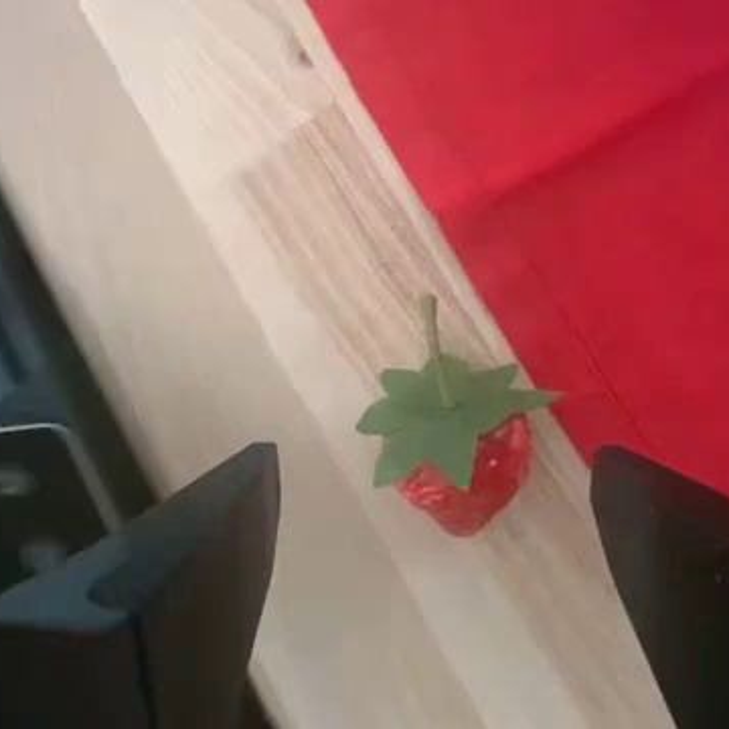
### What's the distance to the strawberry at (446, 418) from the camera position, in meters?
0.134 m

